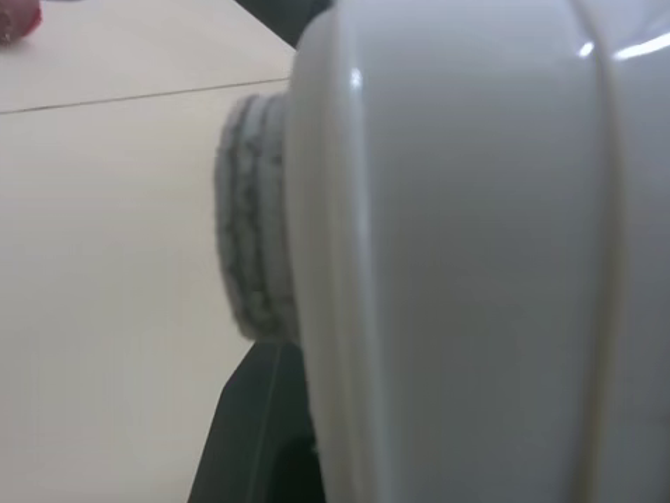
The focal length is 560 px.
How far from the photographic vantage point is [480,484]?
53 millimetres

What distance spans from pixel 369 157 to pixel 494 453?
0.031 meters

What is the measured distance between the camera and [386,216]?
0.051 meters

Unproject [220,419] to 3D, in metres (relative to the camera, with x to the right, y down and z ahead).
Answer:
(-0.013, 0.020, 0.067)

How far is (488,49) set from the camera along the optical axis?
2.11 inches

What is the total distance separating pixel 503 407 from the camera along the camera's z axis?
0.172 feet

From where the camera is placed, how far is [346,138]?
0.051 metres

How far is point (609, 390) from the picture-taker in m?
0.051

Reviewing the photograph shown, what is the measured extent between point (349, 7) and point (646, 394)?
1.92 inches

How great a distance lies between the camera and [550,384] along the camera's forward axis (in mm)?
52

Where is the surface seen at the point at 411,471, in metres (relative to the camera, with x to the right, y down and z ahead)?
(0.007, 0.021, 0.054)

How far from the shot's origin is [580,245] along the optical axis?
50 mm

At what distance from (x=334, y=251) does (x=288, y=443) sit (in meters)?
0.026

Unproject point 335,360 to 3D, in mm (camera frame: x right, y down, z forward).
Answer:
(0, 10, 53)

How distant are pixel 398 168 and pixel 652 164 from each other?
2.3 centimetres

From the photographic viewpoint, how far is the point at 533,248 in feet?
0.166

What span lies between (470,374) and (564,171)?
21 millimetres
